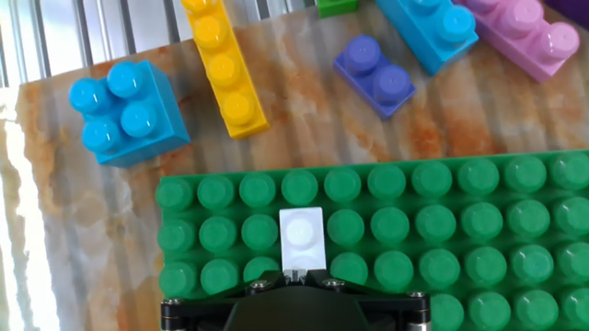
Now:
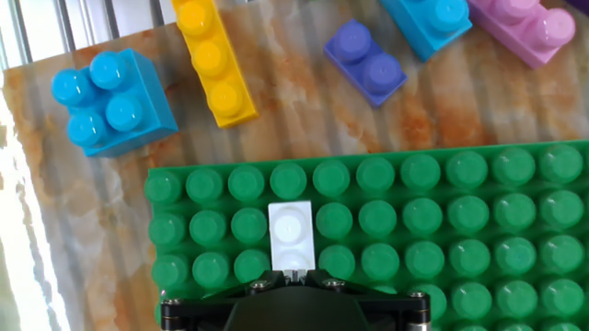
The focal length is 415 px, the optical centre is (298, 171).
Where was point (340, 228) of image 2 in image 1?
[352, 235]
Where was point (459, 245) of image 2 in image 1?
[474, 253]
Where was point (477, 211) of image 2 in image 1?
[490, 217]
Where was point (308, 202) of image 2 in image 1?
[319, 208]
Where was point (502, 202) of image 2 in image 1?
[515, 209]
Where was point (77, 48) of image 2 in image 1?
[95, 63]
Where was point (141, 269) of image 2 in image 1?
[147, 282]
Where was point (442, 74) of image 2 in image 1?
[449, 87]
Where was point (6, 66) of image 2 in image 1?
[25, 80]
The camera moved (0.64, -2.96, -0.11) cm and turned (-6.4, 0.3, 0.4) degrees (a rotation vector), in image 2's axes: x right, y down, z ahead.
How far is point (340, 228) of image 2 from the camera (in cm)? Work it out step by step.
In image 1: (352, 235)
Lens distortion: small
Without the rotation = (352, 235) rotated by (6.4, -0.3, -0.4) degrees = (349, 188)
Parallax in y = 188 - 228 = -40 px
Pixels from centre = 188 - 171 = 17 px
Depth = (focal length * move down - pixels from centre * move ahead) / parallax = (415 * (-2.96) - 17 * (-0.11)) / (-40) = (-1228.4 - (-1.87)) / (-40) = -1226.53 / (-40) = 30.7 cm
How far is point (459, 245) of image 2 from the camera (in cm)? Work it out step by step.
In image 1: (474, 253)
Lens distortion: small
Without the rotation = (474, 253) rotated by (6.4, -0.3, -0.4) degrees = (469, 204)
Parallax in y = 204 - 245 = -41 px
Pixels from centre = 204 - 171 = 33 px
Depth = (focal length * move down - pixels from centre * move ahead) / parallax = (415 * (-2.96) - 33 * (-0.11)) / (-41) = (-1228.4 - (-3.63)) / (-41) = -1224.77 / (-41) = 29.9 cm
